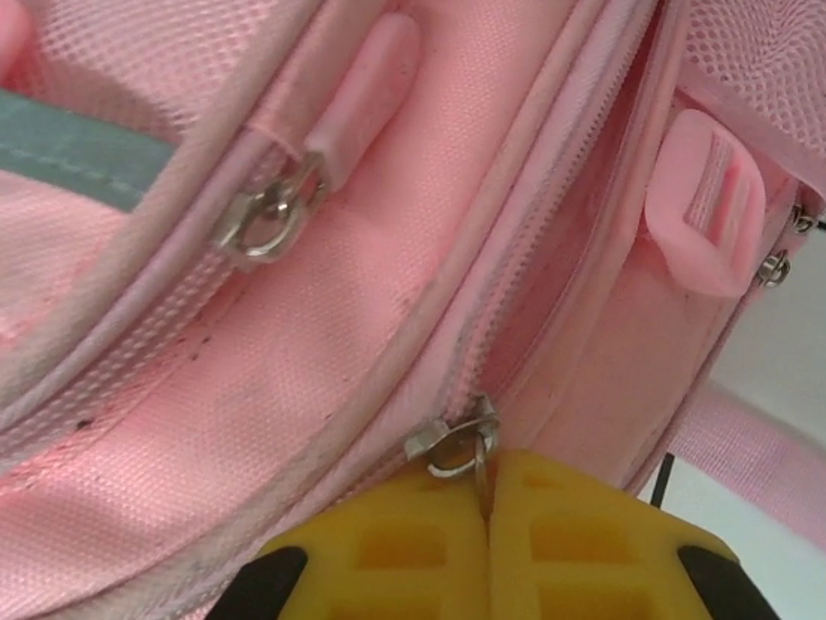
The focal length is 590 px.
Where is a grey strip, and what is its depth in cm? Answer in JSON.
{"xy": [91, 157], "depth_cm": 8.1}
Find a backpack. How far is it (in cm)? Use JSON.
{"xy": [363, 172], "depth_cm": 9.0}
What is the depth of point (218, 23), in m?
0.083
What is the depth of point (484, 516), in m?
0.070
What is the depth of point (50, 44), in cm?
8.4
